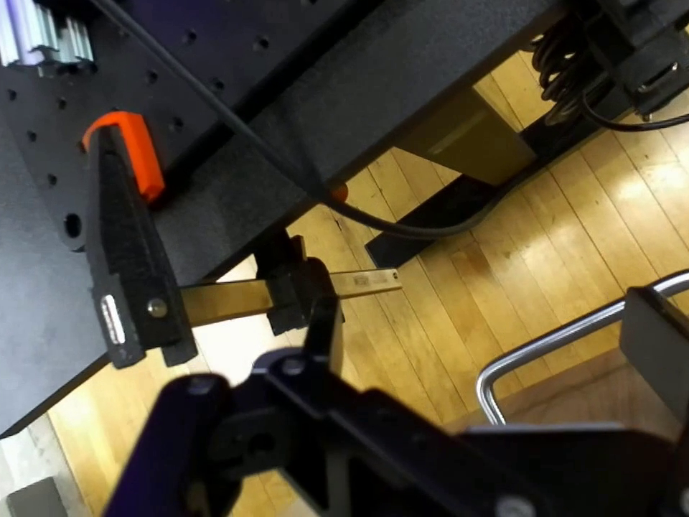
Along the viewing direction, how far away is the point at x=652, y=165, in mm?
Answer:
~797 mm.
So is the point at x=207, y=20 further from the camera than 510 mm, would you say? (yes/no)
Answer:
No.
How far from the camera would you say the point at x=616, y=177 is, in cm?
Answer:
~82 cm.
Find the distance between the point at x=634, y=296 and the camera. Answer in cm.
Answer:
~15 cm.
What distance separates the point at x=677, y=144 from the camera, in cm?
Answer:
~78 cm.
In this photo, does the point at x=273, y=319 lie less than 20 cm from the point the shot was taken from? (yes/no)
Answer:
No.
